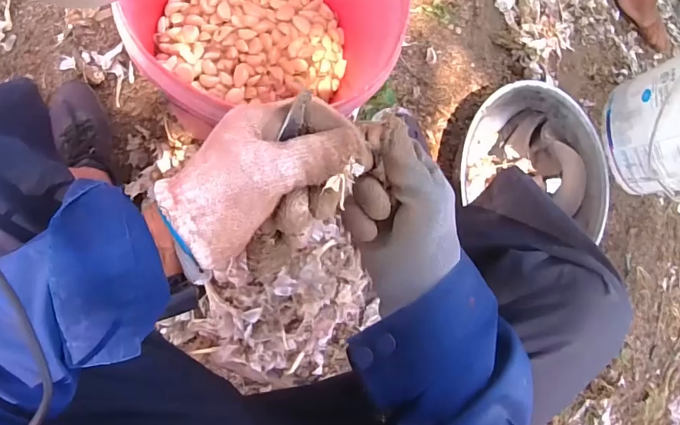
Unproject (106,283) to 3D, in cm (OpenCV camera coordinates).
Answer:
(-14.1, 4.6, 26.2)

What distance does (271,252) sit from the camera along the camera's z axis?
33.8cm

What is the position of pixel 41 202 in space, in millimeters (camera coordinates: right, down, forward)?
(-239, -5, 326)

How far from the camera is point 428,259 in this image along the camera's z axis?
34.5 cm

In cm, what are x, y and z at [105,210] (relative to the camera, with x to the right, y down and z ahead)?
(-15.3, 0.1, 28.4)

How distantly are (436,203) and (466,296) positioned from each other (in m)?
0.074

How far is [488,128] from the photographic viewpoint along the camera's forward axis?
2.817 feet

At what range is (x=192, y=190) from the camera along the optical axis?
279mm

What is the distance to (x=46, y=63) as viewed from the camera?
65.6cm

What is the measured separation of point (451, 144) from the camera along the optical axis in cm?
85.7

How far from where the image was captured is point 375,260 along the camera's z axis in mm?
371

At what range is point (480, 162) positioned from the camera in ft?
2.827

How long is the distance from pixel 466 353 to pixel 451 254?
3.06 inches

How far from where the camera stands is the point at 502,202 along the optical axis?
1.984ft
